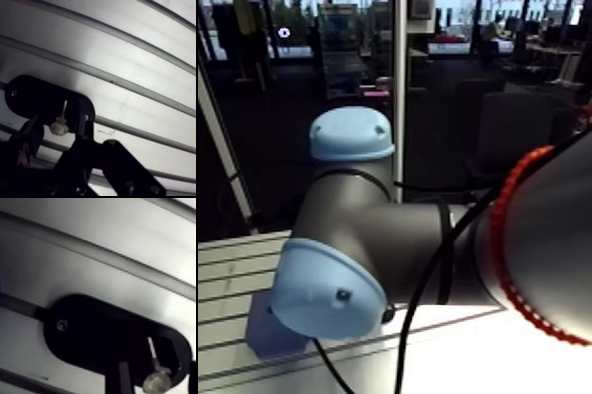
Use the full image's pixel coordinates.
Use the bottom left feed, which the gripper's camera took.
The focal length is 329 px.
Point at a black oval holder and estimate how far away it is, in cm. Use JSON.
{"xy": [85, 328], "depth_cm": 20.5}
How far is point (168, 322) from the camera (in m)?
0.222
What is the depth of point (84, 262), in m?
0.205
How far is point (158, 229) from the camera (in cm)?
20.4
